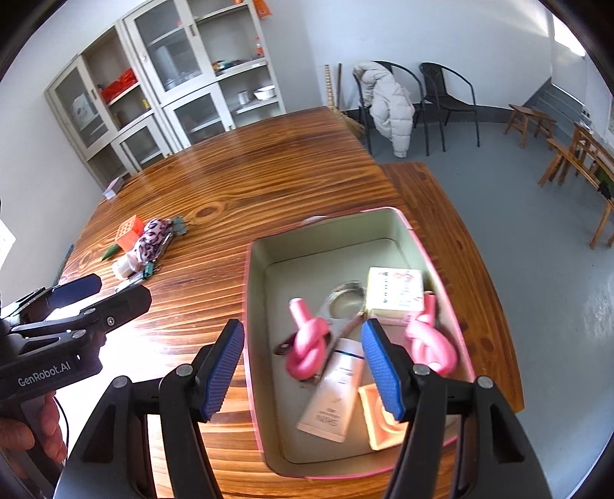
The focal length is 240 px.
[request] what depth is the peach square dish near (380, 415) at
Measure in inches. No need to be exact. Write numbers in words.
[reply] six inches
[request] between pixel (392, 403) and the white cream tube near (336, 395) which is further from camera
[reply] the white cream tube near (336, 395)
[request] Depth estimate for the carton near (395, 294), please. Measure in inches. No need to be exact. Write numbers in words.
[reply] eight inches
[request] What depth does the camera see the tin near (248, 292) at? Measure in inches. No need to be exact. Write numbers in words.
[reply] nine inches
[request] Checking: how far is pixel (425, 210) from my camera right now? Measure in inches. No need to be exact. Write numbers in words.
[reply] twenty-eight inches
[request] Is pixel (429, 134) or pixel (395, 133) the nearer one?
[reply] pixel (395, 133)
[request] I'd like the distance from the camera to pixel (326, 410). Measure in inches. No need to be exact. Write numbers in words.
[reply] seven inches
[request] Which is nearest the camera out of pixel (213, 318) and pixel (469, 181)?
[reply] pixel (213, 318)
